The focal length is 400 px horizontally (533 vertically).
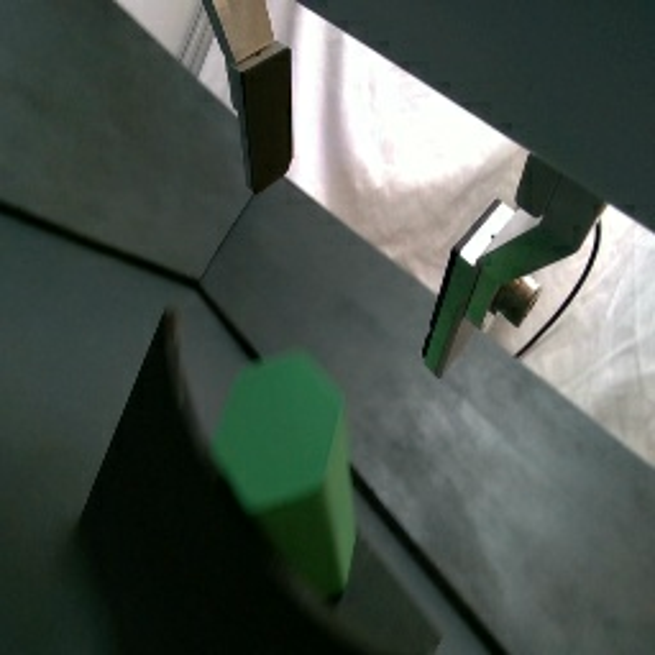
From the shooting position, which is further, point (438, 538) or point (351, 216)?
point (351, 216)

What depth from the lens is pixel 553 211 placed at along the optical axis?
91 millimetres

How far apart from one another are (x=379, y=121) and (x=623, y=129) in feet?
2.090

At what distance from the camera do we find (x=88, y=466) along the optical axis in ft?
0.595

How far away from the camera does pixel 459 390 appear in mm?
389

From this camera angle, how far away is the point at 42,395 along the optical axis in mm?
197

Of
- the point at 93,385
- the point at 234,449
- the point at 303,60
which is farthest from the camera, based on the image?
the point at 303,60

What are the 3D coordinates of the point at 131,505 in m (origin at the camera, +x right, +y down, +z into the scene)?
(-0.068, 0.048, 0.145)

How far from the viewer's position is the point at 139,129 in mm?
424

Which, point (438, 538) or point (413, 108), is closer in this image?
point (438, 538)

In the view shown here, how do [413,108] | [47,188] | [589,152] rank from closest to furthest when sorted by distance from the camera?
[589,152]
[47,188]
[413,108]

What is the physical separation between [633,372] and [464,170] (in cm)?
28.6

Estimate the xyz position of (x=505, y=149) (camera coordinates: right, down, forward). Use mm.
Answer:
(251, -183, 537)

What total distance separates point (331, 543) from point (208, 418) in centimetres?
15.5

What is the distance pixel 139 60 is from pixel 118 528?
0.417 meters

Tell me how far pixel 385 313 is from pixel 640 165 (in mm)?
384

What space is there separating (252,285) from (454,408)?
0.804 feet

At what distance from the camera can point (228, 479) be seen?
0.119m

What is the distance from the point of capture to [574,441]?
359 mm

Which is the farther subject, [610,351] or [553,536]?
[610,351]

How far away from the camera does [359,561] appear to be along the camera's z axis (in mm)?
198

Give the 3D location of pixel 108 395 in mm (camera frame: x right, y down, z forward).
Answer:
(-122, 28, 230)

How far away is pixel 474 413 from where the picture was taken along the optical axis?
37.5cm
